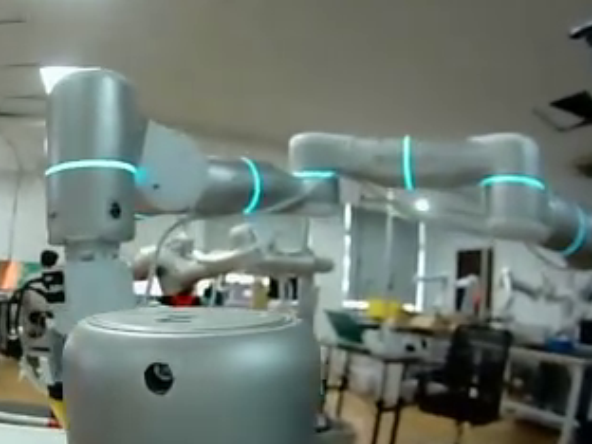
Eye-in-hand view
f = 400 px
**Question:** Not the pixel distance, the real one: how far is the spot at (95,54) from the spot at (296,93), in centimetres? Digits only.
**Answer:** 164

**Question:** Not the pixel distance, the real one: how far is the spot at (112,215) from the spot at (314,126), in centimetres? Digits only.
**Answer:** 371

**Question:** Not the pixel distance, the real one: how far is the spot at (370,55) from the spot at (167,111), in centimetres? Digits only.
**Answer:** 197

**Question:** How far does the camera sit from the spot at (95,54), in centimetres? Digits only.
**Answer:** 251

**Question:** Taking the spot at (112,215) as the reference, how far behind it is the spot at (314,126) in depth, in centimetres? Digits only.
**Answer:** 357

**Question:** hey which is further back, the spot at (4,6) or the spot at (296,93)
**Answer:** spot at (296,93)

